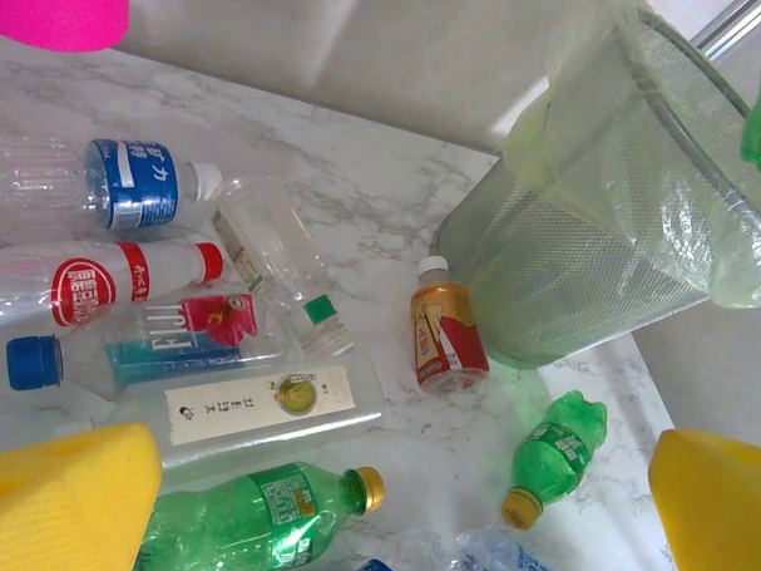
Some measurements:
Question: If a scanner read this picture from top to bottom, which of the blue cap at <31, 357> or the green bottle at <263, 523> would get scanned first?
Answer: the blue cap

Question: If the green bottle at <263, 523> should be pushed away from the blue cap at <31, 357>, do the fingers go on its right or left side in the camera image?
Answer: left

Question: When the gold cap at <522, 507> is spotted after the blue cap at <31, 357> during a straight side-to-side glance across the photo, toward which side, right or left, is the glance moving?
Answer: right

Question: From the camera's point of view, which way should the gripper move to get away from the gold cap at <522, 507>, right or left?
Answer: left

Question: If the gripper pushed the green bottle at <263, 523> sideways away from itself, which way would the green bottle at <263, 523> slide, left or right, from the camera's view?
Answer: left

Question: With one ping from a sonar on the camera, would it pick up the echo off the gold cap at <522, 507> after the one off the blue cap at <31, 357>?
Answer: yes

